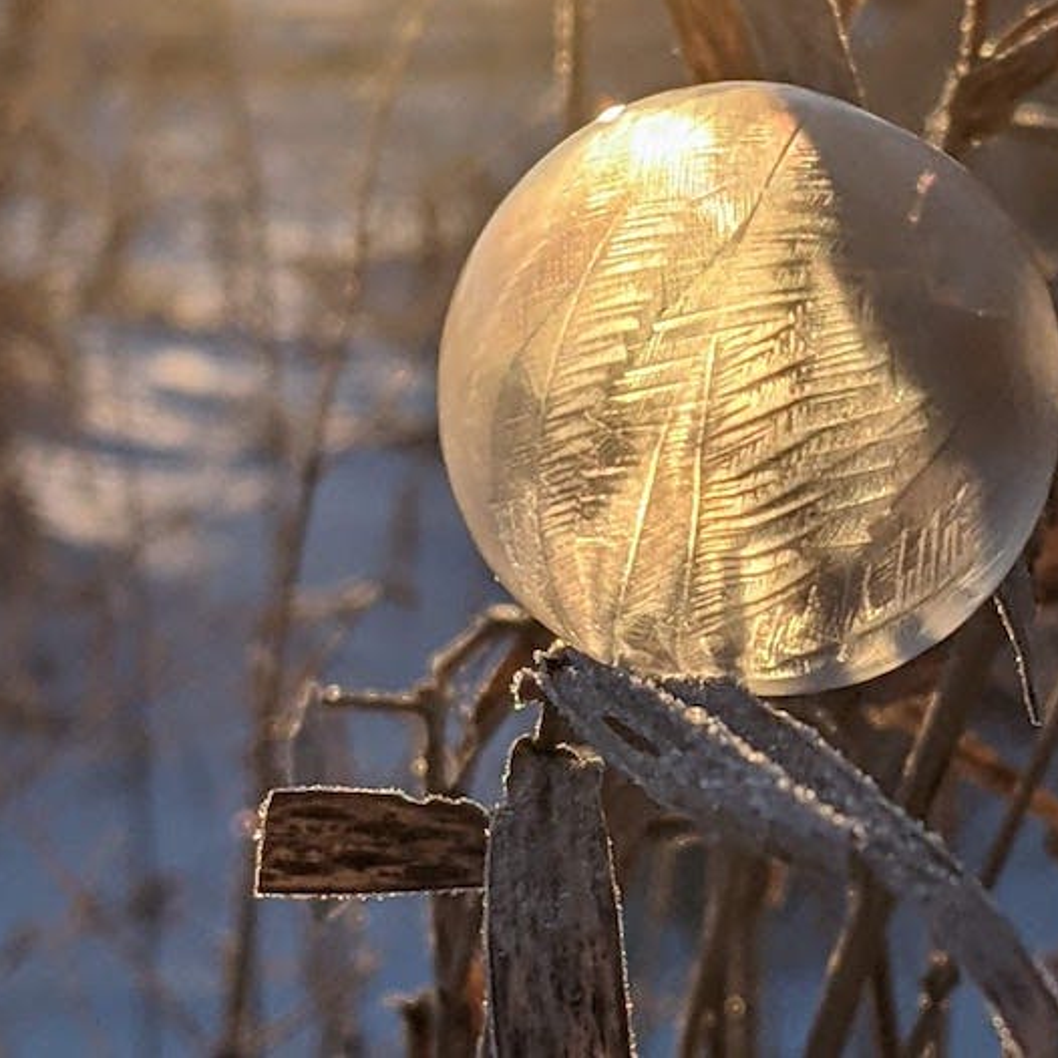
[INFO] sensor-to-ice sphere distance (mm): 253
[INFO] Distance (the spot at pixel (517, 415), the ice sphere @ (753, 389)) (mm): 18
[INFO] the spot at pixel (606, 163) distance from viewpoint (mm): 259
